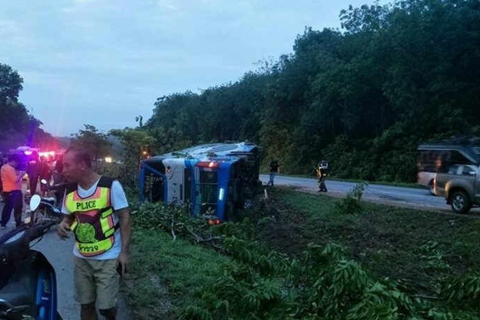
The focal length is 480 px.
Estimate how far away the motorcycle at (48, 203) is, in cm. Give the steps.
Opposite edges: (66, 183), (34, 222)
Actual span ≈ 44.7 cm
Apparent span = √((66 - 34)² + (222 - 183)²) = 50 px
Depth = focal length × actual span / apparent span = 480 × 44.7 / 50 = 429.1 cm
